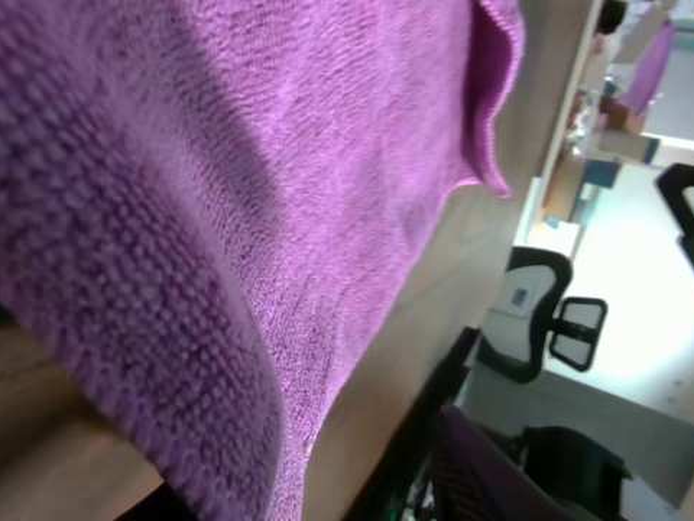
**How far away does the spot at (0, 200) sit from the point where this was shot in inches?**
That's 1.8 in.

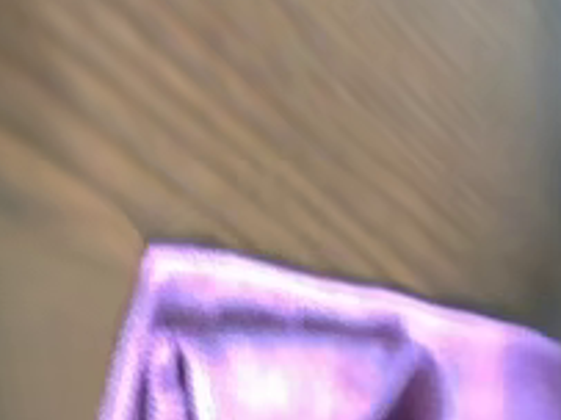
**How far away does the spot at (114, 208) sit from the point where this was shot in inches?**
That's 10.4 in.

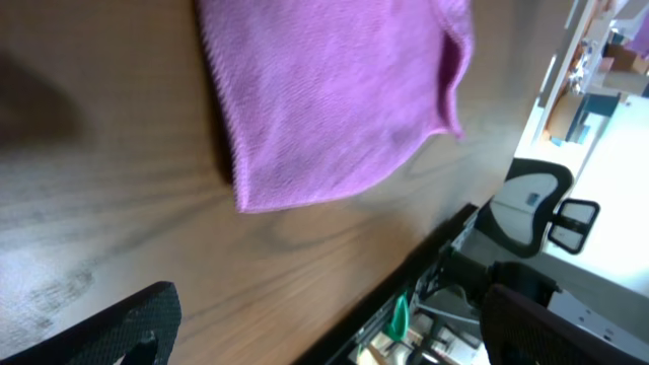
**How far away does the spot at (403, 187) sit from the point where this was shot in inches?**
That's 13.8 in.

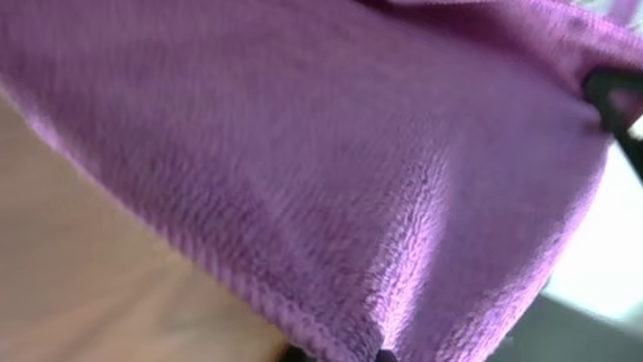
**How far away does the spot at (206, 317) sit from the point where this was shot in inches?**
That's 14.5 in.

